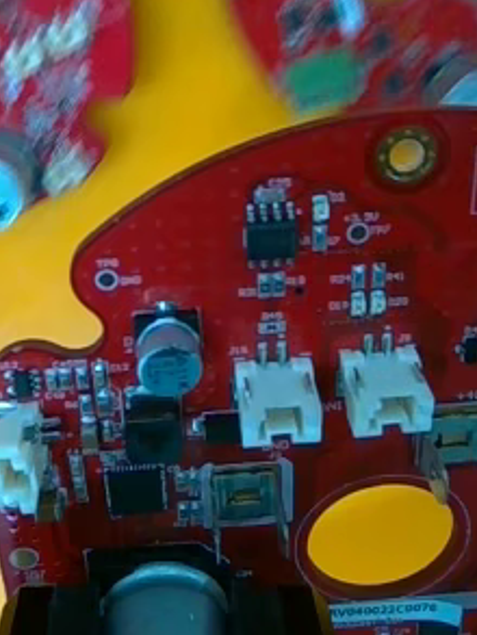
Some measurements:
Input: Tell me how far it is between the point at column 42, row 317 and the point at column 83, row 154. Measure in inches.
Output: 2.1 in
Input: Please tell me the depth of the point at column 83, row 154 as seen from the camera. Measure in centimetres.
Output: 18.8 cm
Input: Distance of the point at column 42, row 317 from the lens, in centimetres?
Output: 22.2 cm
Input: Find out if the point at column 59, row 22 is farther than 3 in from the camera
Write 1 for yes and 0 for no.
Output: 1
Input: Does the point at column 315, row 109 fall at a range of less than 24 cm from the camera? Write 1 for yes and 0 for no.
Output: 1
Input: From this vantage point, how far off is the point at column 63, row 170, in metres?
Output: 0.188 m
